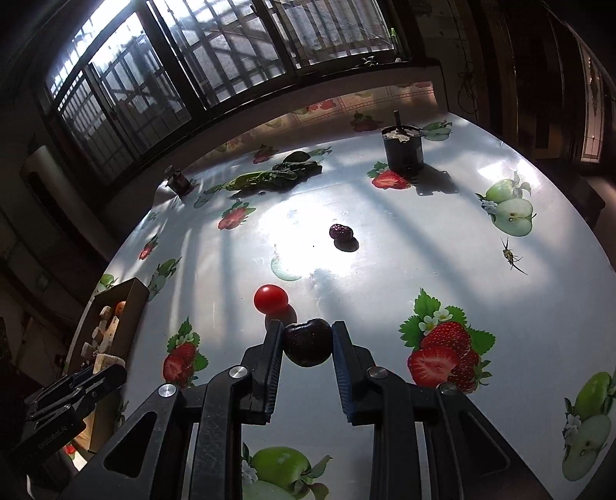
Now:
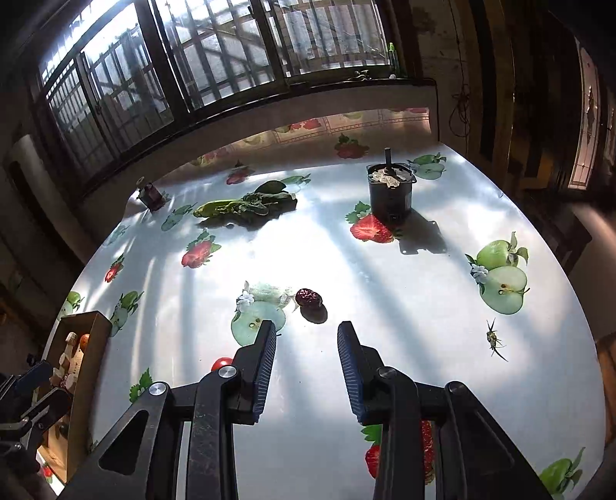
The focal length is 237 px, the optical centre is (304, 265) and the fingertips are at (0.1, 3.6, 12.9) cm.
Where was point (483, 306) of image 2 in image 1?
[496, 231]
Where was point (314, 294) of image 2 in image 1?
[345, 227]
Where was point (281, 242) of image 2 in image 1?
[311, 198]
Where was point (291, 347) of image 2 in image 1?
[328, 274]
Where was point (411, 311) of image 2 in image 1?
[432, 236]
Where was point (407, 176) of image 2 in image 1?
[416, 133]
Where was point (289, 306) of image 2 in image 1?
[323, 243]
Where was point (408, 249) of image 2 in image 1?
[424, 192]
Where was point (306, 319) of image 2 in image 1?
[340, 250]
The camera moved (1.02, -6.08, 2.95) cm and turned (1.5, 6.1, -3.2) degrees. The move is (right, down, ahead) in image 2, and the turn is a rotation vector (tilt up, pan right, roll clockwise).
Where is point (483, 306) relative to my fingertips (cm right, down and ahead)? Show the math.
In image 1: (496, 231)
Lens distortion: too large to triangulate
Depth by eye ≈ 18.0 cm
Right of the camera ≈ 17.5 cm
Down from the camera ≈ 4.0 cm
From the fingertips = (right, down, depth) - fingertips = (17.5, 4.0, 18.0) - (0.1, 3.6, 12.9) = (17.4, 0.4, 5.1) cm
Between the fingers? no
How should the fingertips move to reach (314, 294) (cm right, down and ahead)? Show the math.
In image 1: (345, 227)
Lens distortion: small
Without the rotation = (345, 227) rotated by (-1.5, -6.1, 3.2) degrees = (321, 235)
Shift in y = 235 - 294 = -59 px
Pixels from centre = 235 - 265 = -30 px
Depth = (focal length * move down - pixels from centre * move ahead) / shift = (237 * (-6.08) - (-30) * 2.95) / (-59) = (-1440.96 - (-88.5)) / (-59) = -1352.46 / (-59) = 22.9 cm
Right of the camera = (x - centre x) * depth / focal length = (314 - 304) * 22.9 / 237 = 1.0 cm
Down from the camera = (y - centre y) * depth / focal length = (294 - 265) * 22.9 / 237 = 2.8 cm
From the fingertips = (right, down, depth) - fingertips = (1.0, 2.8, 22.9) - (0.1, 3.6, 12.9) = (0.9, -0.8, 10.0) cm
Between the fingers? no
